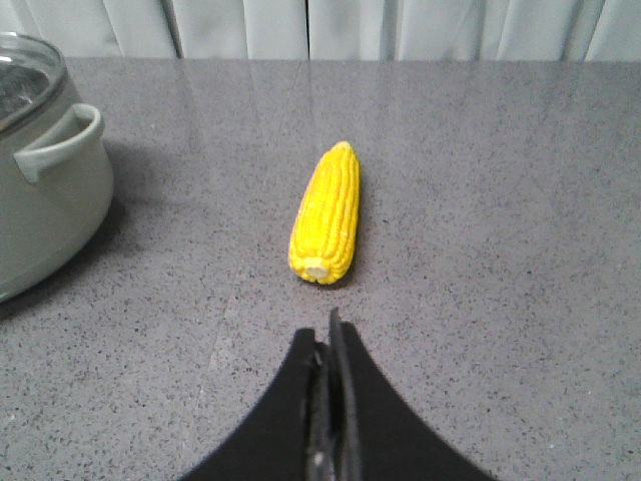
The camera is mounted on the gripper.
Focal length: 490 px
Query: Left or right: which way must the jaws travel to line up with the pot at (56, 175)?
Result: left
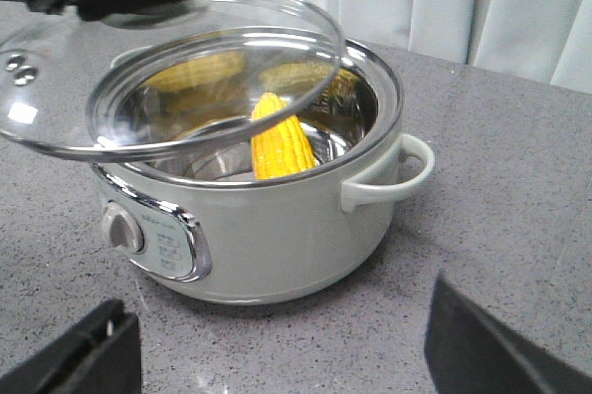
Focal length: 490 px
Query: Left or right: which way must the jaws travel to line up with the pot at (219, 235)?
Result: left
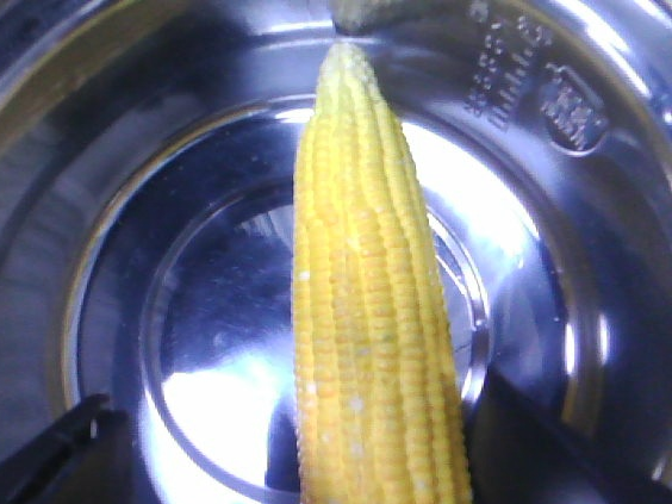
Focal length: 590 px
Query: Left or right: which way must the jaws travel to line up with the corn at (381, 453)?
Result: right
